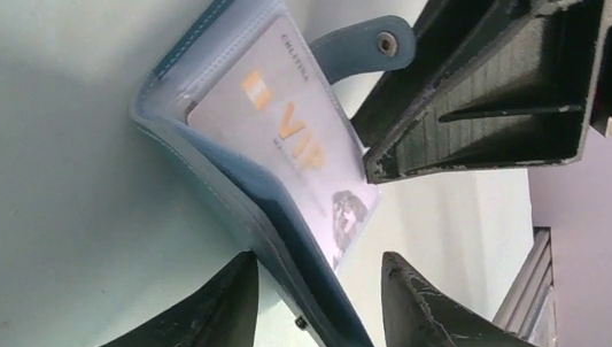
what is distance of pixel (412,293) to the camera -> 10.4 cm
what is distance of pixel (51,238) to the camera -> 12.8 cm
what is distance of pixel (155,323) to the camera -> 9.1 cm
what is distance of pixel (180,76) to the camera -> 14.3 cm
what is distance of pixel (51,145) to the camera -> 12.9 cm
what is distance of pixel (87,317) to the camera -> 13.4 cm
